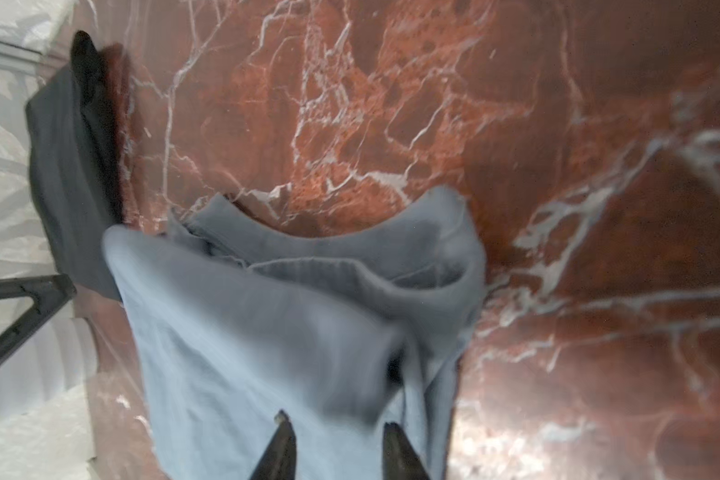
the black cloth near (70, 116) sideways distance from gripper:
left by 27.1 cm
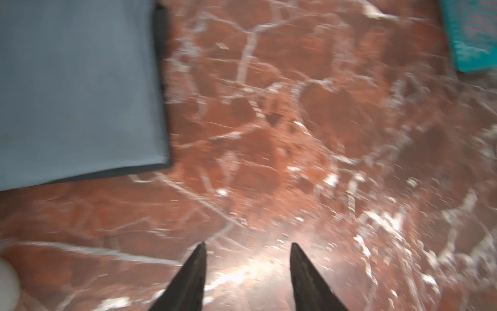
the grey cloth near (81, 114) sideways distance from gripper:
left by 17.4 cm
